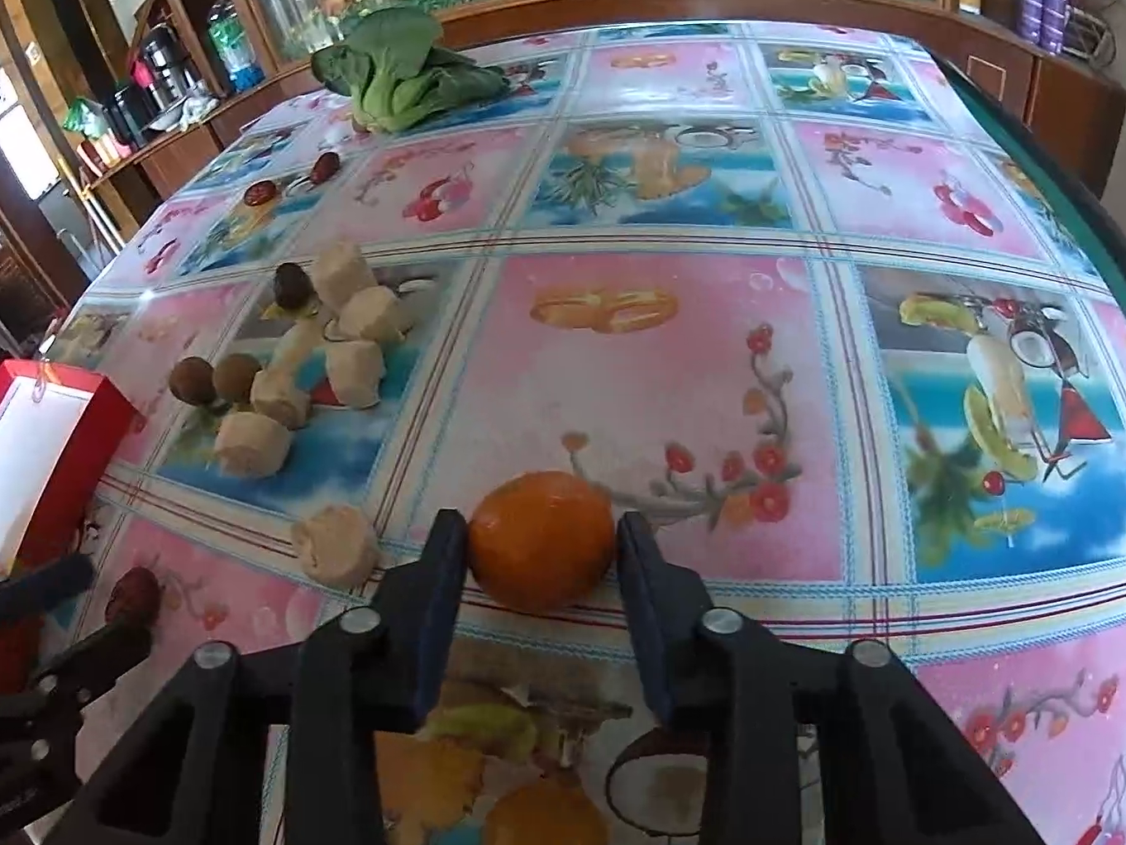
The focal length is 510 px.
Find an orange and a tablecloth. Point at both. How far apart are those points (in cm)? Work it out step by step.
Orange: at (543, 541), depth ≈ 10.4 cm
Tablecloth: at (629, 363), depth ≈ 16.6 cm
Offset across the image ≈ 5.0 cm
Depth offset = 16.6 - 10.4 = 6.2 cm
Straight-line distance = √(offset across the image² + depth offset²) = √(5.0² + 6.2²) = 8.0 cm
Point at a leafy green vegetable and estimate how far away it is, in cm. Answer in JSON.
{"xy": [398, 69], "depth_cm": 31.9}
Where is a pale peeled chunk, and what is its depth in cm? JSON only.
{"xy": [336, 545], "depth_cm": 13.1}
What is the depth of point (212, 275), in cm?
28.6
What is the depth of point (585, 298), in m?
0.190
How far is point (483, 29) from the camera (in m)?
0.959
